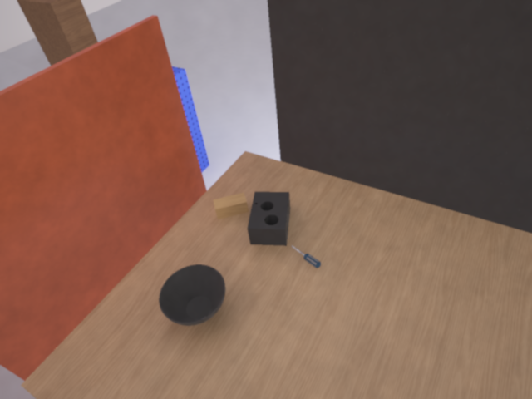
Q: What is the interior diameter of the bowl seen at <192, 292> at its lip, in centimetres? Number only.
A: 14.3
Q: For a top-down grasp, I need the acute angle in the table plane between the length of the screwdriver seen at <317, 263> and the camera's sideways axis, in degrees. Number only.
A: 45
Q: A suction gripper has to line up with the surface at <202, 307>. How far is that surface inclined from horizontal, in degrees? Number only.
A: 0
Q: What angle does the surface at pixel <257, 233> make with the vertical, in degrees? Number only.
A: 1
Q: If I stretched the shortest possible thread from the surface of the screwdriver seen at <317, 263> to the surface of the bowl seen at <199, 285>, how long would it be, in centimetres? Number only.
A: 20.6
